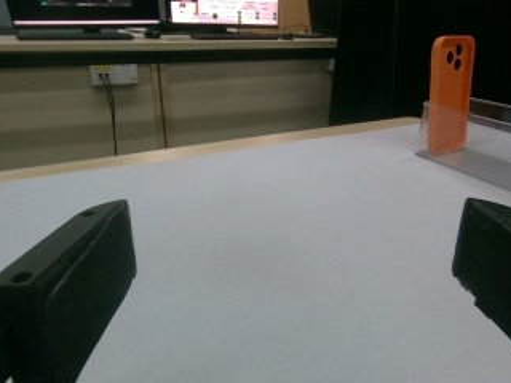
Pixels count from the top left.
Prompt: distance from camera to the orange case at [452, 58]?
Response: I'd say 45.2 cm.

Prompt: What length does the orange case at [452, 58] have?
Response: About 14.8 cm, I think.

